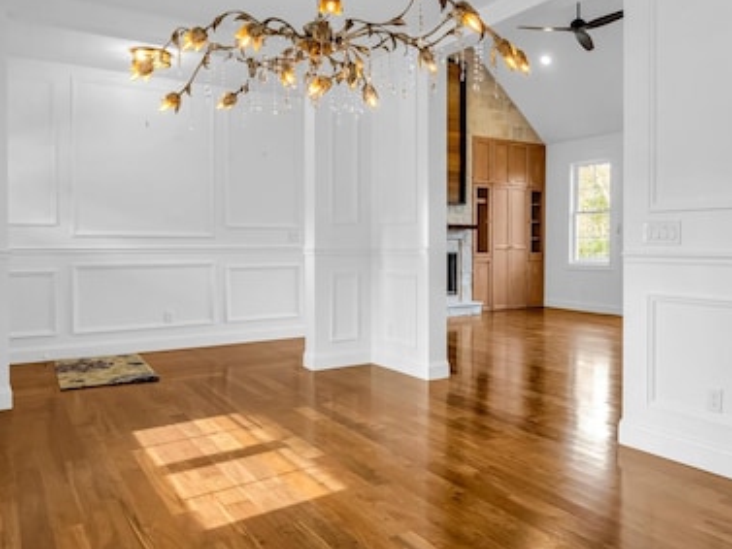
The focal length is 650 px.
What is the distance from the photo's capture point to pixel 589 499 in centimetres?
271

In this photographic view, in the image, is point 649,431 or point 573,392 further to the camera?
point 573,392

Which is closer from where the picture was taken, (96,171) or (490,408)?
(490,408)

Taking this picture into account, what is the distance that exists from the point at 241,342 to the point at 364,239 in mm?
2243

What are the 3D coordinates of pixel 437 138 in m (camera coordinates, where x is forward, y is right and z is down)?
(5.11, 0.59, -1.09)

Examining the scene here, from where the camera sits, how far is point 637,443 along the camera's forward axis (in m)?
3.36

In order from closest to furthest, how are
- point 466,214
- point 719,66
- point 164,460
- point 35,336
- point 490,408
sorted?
point 719,66 < point 164,460 < point 490,408 < point 35,336 < point 466,214

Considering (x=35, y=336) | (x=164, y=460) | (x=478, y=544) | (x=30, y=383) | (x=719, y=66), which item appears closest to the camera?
(x=478, y=544)

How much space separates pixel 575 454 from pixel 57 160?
547cm

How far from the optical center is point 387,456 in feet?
11.0

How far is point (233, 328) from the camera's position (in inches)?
286

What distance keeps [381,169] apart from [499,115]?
17.5ft

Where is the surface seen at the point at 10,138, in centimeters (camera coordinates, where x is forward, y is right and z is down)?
(625, -322, -125)

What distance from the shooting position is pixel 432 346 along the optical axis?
5145 mm

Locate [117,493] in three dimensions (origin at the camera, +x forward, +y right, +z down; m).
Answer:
(3.02, -1.08, 0.96)

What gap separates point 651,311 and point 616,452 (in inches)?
30.2

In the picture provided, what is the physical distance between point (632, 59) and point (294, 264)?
4.96 meters

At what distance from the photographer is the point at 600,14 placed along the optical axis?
7364mm

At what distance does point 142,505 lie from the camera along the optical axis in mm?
2875

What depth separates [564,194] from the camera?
34.5ft

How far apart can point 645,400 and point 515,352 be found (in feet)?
10.1

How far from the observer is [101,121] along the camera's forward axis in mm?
6616

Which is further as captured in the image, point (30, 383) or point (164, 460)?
point (30, 383)
